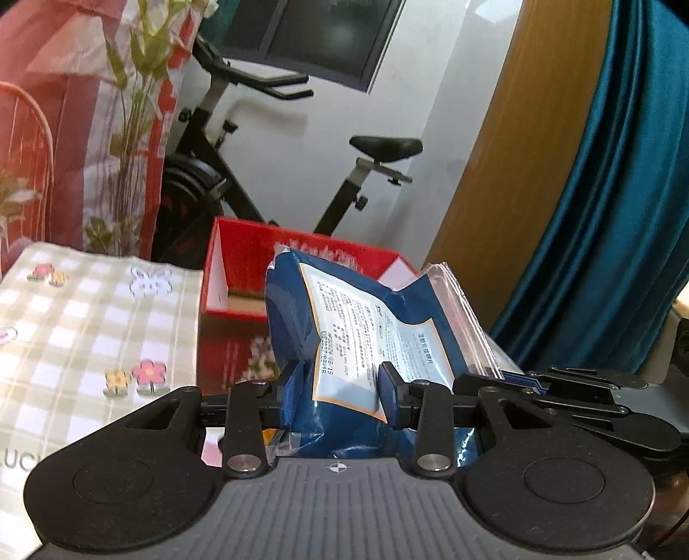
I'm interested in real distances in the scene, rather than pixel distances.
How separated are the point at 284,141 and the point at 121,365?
1174mm

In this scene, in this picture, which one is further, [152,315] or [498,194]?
[498,194]

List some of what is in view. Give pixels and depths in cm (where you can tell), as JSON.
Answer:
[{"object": "exercise bike", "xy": [224, 176], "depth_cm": 103.2}, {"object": "teal curtain", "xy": [612, 216]}, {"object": "open red box", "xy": [259, 267]}]

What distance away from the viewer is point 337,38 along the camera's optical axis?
1.12 m

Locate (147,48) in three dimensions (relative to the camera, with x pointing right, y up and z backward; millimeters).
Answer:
(-462, 589, -502)

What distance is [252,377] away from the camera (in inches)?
11.71

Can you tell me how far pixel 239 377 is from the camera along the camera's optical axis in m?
0.29

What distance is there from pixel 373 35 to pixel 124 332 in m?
1.51

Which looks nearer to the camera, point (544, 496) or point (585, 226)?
point (544, 496)

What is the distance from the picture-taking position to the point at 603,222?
0.65m

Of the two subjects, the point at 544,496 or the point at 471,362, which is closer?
the point at 544,496

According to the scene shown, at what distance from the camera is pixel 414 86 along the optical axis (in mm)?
1142

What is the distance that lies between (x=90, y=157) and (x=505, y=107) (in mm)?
1005

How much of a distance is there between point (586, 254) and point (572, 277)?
0.08 m

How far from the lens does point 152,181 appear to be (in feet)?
2.75

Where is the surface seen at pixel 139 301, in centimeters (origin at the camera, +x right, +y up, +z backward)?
(-29.2, -1.5, -40.6)

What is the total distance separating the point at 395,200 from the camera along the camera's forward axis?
138.3cm

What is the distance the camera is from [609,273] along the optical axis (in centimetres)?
59.3
